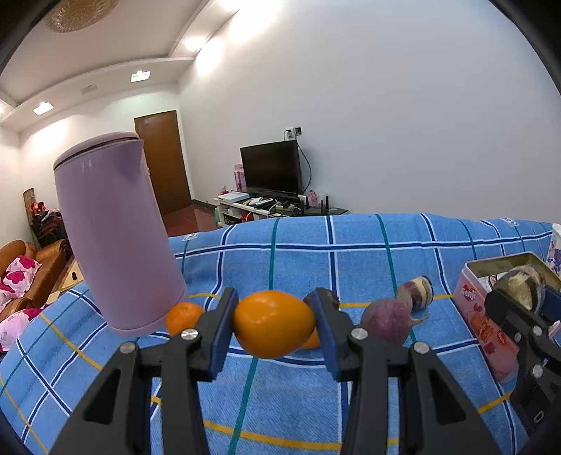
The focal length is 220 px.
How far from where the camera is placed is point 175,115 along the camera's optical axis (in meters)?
3.499

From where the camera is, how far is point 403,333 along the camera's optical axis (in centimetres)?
14.4

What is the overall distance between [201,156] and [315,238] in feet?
11.620

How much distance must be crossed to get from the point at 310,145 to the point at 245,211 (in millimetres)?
854

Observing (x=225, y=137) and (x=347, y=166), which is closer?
(x=347, y=166)

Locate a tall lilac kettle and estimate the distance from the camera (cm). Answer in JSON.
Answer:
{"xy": [116, 242], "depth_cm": 17.7}

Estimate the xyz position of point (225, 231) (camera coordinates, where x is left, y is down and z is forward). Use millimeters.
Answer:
(76, -13, 334)

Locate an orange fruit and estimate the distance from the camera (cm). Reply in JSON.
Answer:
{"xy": [274, 324], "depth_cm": 8.9}

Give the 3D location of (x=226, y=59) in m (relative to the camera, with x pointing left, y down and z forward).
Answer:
(0.598, -2.262, 1.937)

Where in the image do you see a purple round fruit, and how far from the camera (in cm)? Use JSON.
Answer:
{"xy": [386, 320], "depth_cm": 14.8}

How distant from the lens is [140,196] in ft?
0.650

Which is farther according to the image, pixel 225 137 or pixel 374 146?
pixel 225 137

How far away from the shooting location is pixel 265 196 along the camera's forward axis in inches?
79.94

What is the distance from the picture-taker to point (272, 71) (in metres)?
1.551

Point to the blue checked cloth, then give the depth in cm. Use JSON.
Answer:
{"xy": [351, 266], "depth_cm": 26.1}

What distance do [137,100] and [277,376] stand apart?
15.750 ft

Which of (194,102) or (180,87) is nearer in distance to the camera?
(194,102)

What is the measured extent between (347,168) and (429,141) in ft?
2.115

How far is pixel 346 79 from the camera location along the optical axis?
1.121 meters

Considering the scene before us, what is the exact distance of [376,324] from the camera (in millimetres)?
152

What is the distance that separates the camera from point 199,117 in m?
2.940
